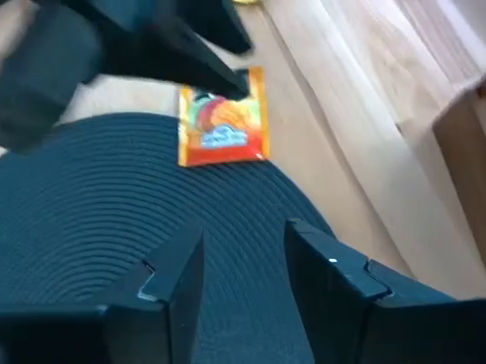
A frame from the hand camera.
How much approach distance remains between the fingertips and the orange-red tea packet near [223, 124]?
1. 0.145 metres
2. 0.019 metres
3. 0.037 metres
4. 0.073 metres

1

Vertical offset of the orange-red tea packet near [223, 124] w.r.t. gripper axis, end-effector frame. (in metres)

0.009 metres up.

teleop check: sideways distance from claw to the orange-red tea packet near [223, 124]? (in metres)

0.009 metres left.

